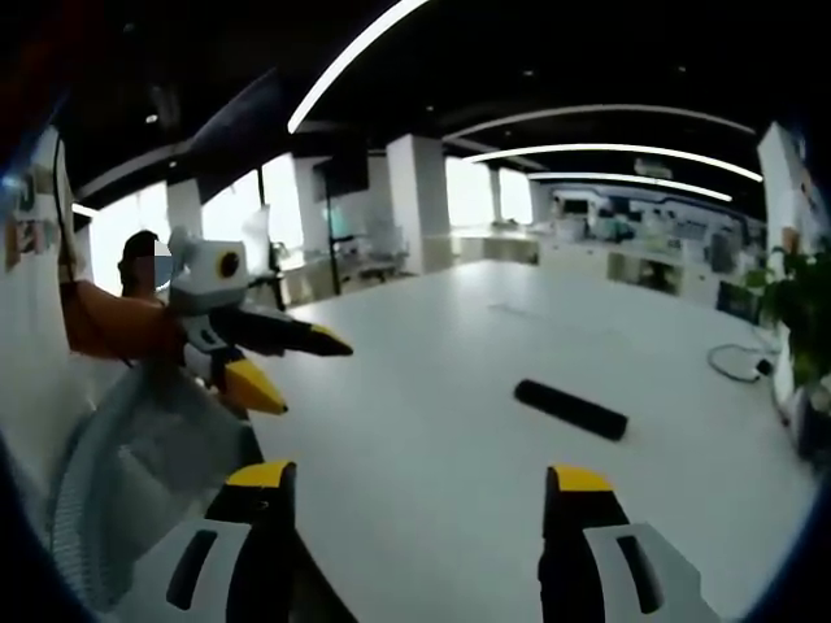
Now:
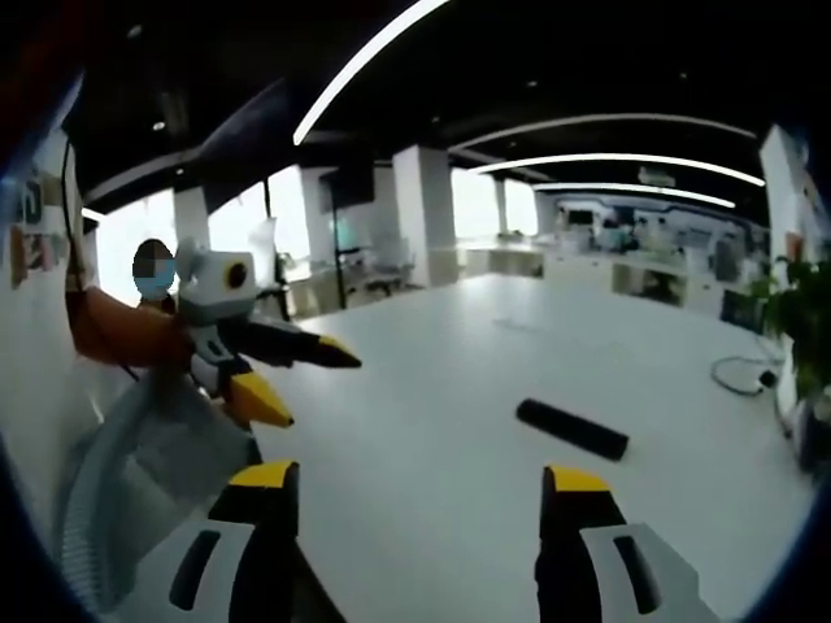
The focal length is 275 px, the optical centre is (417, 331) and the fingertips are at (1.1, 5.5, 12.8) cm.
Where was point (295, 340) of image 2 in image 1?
[287, 329]
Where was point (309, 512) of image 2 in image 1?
[307, 502]
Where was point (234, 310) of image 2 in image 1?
[227, 299]
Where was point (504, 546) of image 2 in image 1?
[506, 531]
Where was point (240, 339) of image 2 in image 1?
[232, 328]
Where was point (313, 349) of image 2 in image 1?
[305, 338]
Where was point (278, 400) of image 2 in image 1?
[272, 388]
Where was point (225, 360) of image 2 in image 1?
[217, 348]
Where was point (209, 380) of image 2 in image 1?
[203, 369]
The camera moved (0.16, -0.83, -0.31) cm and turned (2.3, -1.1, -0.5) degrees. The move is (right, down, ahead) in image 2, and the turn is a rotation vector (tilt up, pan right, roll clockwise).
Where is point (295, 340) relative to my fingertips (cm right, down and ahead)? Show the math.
Match in image 1: (287, 329)
Lens distortion: small
With the camera's turn undone = (287, 329) rotated by (-2.3, 1.1, 0.5) degrees = (293, 339)
Disparity in x = 293 - 295 = -2 px, too small to triangulate
Depth by eye ≈ 24.5 cm
Right of the camera ≈ -11.7 cm
Down from the camera ≈ 0.8 cm
From the fingertips = (right, down, depth) - fingertips = (-11.7, 0.8, 24.5) - (1.1, 5.5, 12.8) = (-12.8, -4.7, 11.7) cm
If I closed now, would that point be between the fingertips? no
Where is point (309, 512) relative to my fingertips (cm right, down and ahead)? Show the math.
Match in image 1: (307, 502)
Lens distortion: too large to triangulate
Depth by eye ≈ 20.5 cm
Right of the camera ≈ -10.2 cm
Down from the camera ≈ 17.1 cm
From the fingertips = (right, down, depth) - fingertips = (-10.2, 17.1, 20.5) - (1.1, 5.5, 12.8) = (-11.3, 11.6, 7.7) cm
If I closed now, would that point be between the fingertips? no
